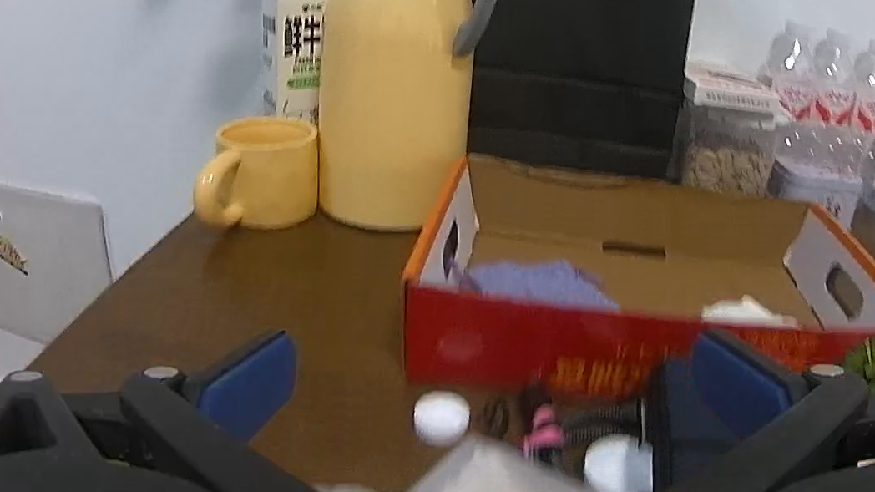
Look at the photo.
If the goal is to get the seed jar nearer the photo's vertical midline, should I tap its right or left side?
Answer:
right
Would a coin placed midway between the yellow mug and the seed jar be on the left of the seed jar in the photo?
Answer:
yes
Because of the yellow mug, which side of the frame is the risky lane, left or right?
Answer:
left
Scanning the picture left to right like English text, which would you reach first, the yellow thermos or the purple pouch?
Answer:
the yellow thermos
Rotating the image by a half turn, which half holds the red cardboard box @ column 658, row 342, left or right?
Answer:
left
